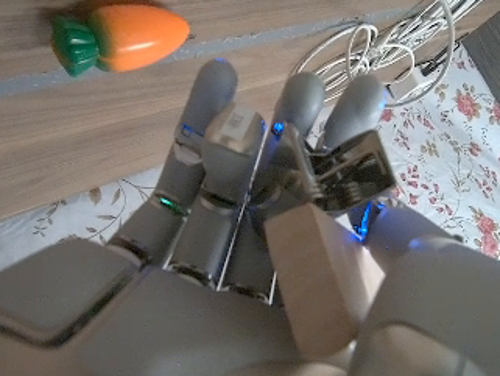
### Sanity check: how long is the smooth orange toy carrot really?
0.09 meters.

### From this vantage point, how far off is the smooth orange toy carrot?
0.22 meters.

